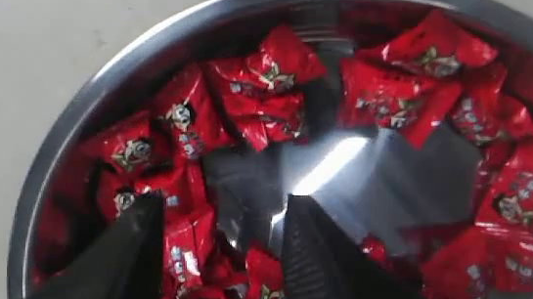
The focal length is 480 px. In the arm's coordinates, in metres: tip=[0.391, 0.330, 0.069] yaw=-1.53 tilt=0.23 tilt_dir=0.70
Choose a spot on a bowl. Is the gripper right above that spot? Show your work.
Bowl: at (393, 186)
Where the gripper would land: (250, 148)
Error right in the image ≈ 0.058 m
Error up in the image ≈ -0.015 m
Image right, in the arm's axes = (cos(yaw), sin(yaw)) = (cos(-1.53), sin(-1.53)) = (0.041, -0.999)
Image up, in the arm's axes = (-sin(yaw), cos(yaw)) = (0.999, 0.041)
Move = error right · image right + error up · image up = 0.058 · (0.041, -0.999) + (-0.015) · (0.999, 0.041) = (-0.013, -0.059) m
Target = tip + move = (0.391, 0.330) + (-0.013, -0.059) = (0.378, 0.271) m
Distance to move = √((-0.013)² + (-0.059)²) = 0.060 m
Lined up (within 0.02 m)? 0.060 ≥ 0.02, so no
